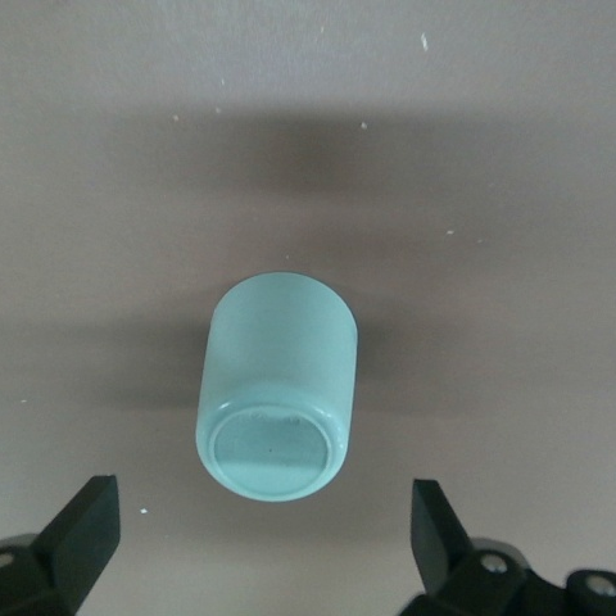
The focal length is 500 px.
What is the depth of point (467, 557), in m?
0.11
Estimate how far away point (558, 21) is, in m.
0.19
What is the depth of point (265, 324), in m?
0.21
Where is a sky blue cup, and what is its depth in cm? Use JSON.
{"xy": [281, 349], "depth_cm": 19.4}
